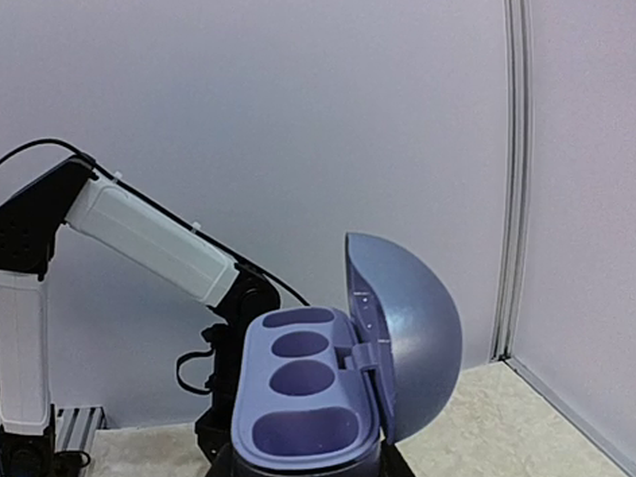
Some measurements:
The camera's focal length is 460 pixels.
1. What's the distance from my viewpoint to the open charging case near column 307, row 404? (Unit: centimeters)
Approximately 8 centimeters.
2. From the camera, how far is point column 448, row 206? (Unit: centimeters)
Approximately 72 centimeters.
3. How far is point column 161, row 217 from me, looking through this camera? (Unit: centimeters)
Approximately 42 centimeters.
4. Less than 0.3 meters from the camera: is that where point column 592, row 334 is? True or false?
False.
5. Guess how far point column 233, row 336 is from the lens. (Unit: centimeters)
Approximately 48 centimeters.
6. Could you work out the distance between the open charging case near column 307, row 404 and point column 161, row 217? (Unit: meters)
Approximately 0.38 meters.
